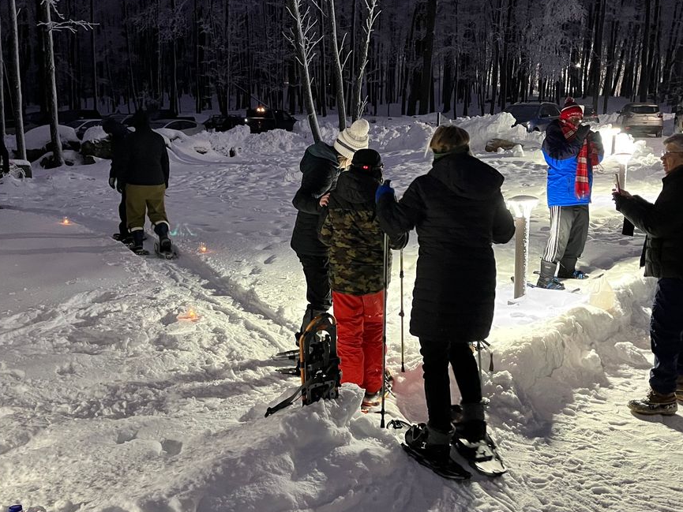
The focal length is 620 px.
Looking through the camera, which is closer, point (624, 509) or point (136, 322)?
point (624, 509)

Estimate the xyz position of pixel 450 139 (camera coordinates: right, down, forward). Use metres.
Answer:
(0.62, -0.67, 3.46)

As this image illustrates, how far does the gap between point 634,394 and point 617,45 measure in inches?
1704

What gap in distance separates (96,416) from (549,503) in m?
2.95

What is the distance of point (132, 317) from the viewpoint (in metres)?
6.23

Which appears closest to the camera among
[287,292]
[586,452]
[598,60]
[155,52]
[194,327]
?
[586,452]

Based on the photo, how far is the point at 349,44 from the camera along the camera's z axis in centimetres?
3705

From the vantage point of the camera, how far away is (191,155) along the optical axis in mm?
19750

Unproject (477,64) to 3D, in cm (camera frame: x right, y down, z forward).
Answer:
(841, -1190, 3743)

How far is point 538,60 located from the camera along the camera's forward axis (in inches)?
1222

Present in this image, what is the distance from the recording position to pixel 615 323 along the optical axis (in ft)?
18.8

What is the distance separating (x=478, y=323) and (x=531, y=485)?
97 centimetres

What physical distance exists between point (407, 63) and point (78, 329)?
38426 mm

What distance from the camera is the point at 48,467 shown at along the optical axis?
3.56 metres

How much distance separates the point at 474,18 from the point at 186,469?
36322mm

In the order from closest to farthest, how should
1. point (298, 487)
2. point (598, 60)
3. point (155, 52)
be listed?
1. point (298, 487)
2. point (598, 60)
3. point (155, 52)

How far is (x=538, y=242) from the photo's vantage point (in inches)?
344

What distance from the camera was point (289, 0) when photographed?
1059 cm

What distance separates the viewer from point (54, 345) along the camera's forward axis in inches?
215

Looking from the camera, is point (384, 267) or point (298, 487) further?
point (384, 267)

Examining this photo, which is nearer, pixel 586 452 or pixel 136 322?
pixel 586 452

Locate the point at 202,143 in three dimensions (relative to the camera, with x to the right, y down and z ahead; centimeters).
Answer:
(-474, -384, 2087)

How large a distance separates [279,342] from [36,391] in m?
2.08
